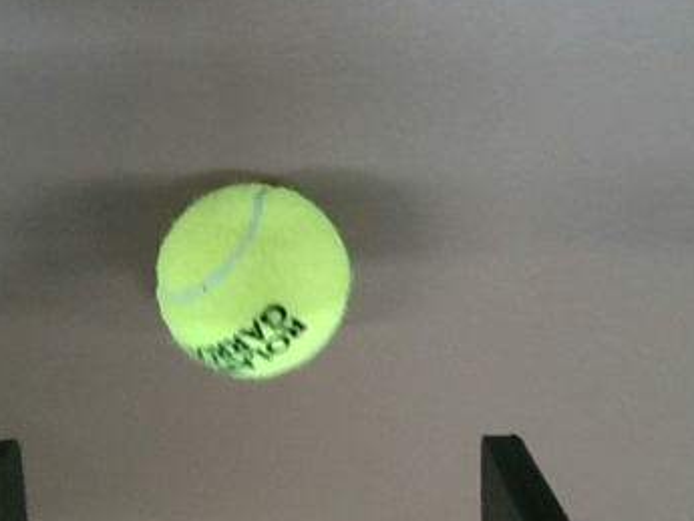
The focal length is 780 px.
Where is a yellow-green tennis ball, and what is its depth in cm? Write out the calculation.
Pixel: (252, 262)
Opposite edges: (254, 184), (254, 379)
Size in the image = 379 - 184 = 195 px
True size ≈ 6.6 cm
Depth = focal length * true size / size in the image = 780 * 6.6 / 195 = 26.4 cm
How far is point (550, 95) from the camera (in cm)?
28.9
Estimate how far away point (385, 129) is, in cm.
29.4
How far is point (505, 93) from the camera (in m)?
0.289
